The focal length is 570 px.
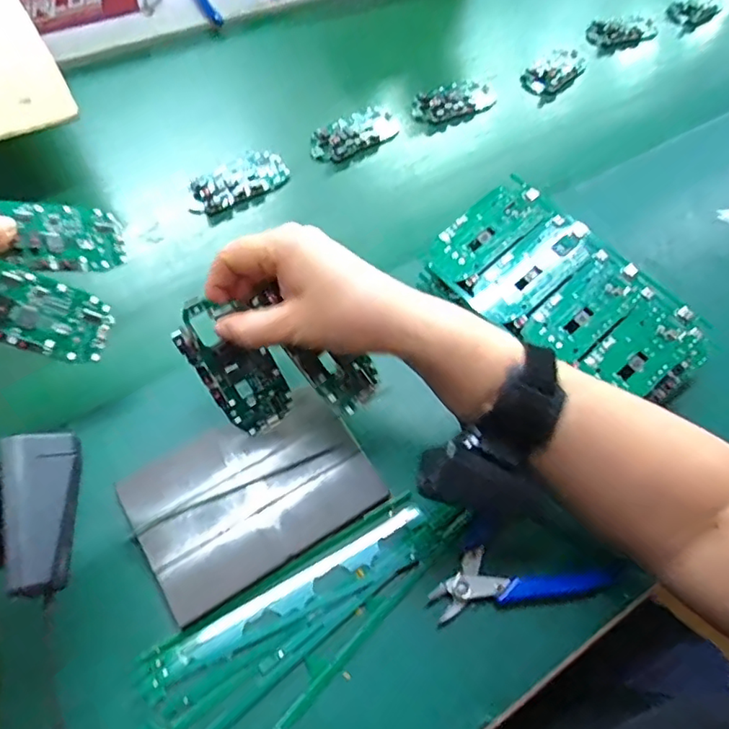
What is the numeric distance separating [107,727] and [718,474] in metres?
0.354

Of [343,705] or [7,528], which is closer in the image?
[7,528]

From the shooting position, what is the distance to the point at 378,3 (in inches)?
29.05

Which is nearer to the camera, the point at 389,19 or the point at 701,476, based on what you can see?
the point at 701,476

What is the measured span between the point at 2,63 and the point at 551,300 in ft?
1.521

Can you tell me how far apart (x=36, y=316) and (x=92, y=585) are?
16.3 cm

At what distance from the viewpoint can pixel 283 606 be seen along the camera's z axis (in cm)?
34.6

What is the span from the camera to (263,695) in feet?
1.055

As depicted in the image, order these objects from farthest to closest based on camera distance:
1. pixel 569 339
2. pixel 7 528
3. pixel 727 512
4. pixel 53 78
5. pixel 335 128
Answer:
pixel 335 128 > pixel 53 78 > pixel 569 339 > pixel 727 512 > pixel 7 528

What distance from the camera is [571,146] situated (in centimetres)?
77.4

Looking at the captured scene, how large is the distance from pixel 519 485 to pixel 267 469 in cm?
16.2

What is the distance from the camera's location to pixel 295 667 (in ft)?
1.082

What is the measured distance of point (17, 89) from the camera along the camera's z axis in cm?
44.6

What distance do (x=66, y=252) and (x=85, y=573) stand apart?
206 millimetres

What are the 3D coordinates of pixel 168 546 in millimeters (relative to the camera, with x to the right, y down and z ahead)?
(-121, 112, 350)

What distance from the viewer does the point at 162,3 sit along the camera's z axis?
0.639 meters

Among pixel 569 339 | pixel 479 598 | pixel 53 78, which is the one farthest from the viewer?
pixel 53 78

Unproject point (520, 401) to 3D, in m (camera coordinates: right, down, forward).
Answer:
(0.085, 0.020, 0.308)

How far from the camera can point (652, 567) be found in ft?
1.080

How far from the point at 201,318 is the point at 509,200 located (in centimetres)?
26.2

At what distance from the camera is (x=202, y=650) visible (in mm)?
330

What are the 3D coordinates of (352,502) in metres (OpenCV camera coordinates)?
(-0.008, 0.091, 0.375)
